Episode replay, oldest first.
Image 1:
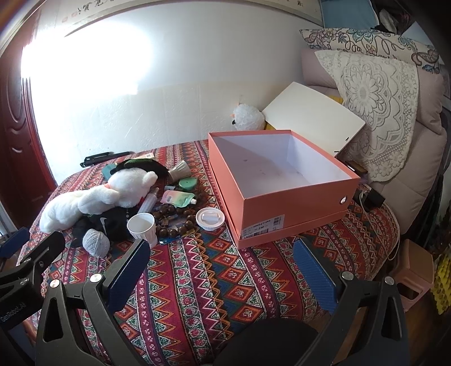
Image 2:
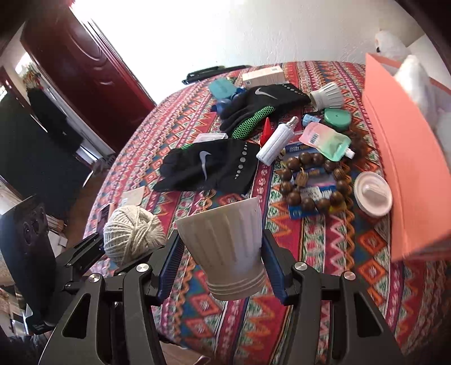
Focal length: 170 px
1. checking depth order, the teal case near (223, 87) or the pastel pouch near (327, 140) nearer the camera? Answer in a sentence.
The pastel pouch is in front.
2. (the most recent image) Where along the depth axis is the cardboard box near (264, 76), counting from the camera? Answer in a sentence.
The cardboard box near (264, 76) sits about 15.3 in away.
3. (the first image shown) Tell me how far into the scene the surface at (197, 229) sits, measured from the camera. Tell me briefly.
Close to 15.4 in.
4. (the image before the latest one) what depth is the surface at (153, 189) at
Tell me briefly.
Close to 18.6 in.
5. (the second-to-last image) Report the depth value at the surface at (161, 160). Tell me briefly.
Somewhere near 27.5 in.
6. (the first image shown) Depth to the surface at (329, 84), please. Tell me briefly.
25.4 in or so.
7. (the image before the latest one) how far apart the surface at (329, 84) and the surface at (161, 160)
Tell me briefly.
Roughly 36.7 in.
